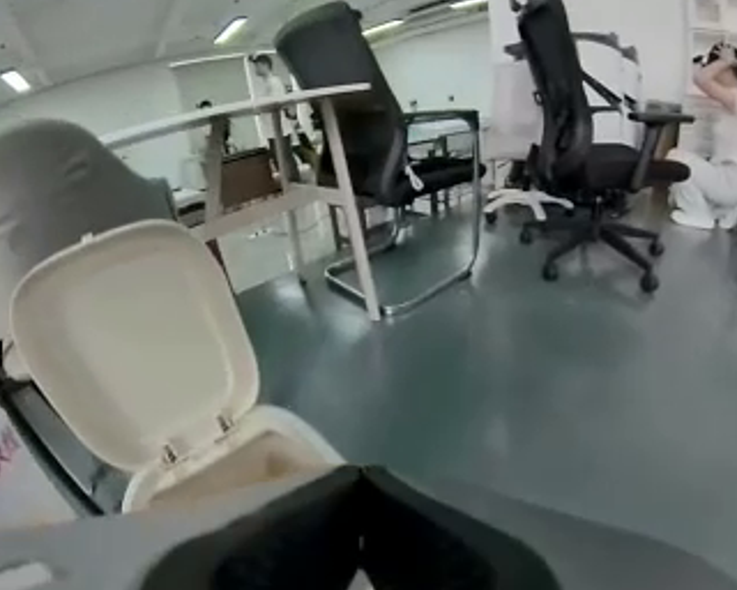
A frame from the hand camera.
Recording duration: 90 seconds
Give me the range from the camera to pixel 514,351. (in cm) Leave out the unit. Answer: 97.9
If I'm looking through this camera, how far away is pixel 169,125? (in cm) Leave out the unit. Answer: 57.1
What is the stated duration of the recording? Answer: The stated duration of the recording is 90 seconds.
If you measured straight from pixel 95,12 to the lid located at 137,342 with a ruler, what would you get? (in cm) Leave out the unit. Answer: 493.1
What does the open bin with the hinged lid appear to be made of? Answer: Plastic, by appearance
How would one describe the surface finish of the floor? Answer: Smooth and slightly glossy
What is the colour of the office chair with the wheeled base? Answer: The office chair with the wheeled base is black.
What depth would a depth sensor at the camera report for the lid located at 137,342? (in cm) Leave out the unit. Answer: 28.6
